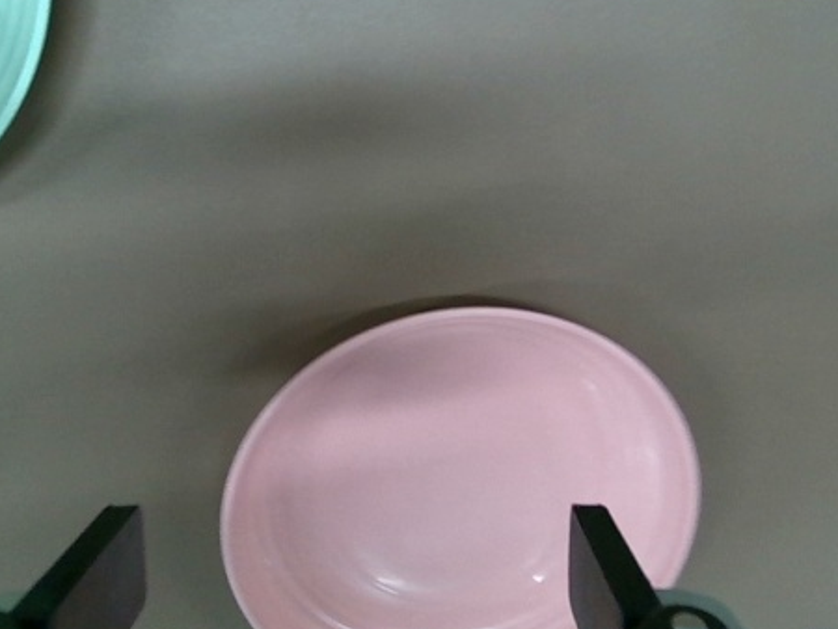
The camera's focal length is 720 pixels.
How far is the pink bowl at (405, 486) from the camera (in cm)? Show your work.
Real size: about 19.6 cm
Opposite edges: (224, 496), (697, 496)
Apparent size = 697 - 224 = 473 px
Depth = focal length * real size / apparent size = 720 * 19.6 / 473 = 29.8 cm
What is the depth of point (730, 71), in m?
0.28
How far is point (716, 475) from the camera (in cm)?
33.1
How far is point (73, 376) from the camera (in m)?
0.29
